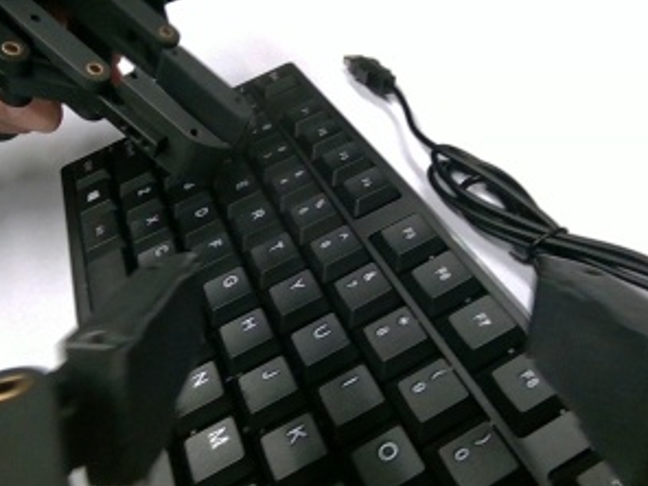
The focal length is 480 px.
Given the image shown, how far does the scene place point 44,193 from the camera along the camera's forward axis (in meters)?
0.241

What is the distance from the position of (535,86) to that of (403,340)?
0.524 ft

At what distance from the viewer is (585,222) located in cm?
17.3

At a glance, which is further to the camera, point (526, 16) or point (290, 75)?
point (526, 16)

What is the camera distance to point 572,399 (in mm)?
80

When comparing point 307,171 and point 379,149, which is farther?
point 379,149

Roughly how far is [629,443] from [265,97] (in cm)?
20.0

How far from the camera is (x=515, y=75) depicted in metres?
0.236

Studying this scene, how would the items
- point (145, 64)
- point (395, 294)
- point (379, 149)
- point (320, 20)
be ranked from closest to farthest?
point (395, 294), point (145, 64), point (379, 149), point (320, 20)

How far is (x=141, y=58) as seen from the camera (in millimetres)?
184

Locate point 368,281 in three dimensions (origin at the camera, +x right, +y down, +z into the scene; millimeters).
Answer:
(14, 12, 147)

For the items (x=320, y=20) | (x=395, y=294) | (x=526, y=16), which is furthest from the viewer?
(x=320, y=20)

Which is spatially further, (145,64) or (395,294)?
(145,64)

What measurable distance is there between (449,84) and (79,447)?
230 mm

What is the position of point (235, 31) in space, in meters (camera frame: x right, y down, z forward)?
(-0.060, -0.143, 0.321)

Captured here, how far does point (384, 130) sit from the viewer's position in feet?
0.748

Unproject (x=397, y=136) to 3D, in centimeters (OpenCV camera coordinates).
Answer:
(3.4, -5.0, 22.3)

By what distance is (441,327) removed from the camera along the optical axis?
0.135 meters

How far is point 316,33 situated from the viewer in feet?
0.984

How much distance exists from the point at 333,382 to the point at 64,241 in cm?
15.2

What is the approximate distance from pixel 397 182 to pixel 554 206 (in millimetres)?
61

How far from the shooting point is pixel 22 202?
0.783ft

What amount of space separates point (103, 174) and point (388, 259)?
14.0 centimetres
